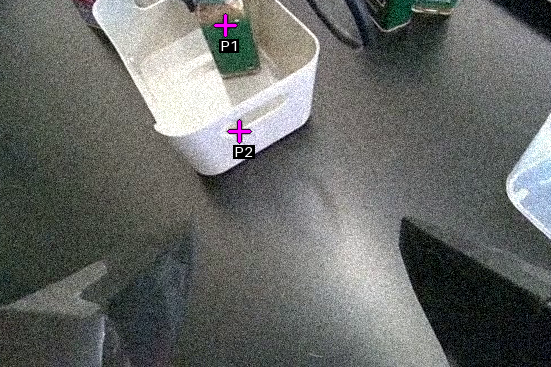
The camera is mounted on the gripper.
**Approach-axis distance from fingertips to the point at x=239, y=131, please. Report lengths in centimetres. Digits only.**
17.8

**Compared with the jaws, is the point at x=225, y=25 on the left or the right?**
left

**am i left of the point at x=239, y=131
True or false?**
false

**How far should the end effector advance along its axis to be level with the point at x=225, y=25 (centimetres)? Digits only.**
23.9

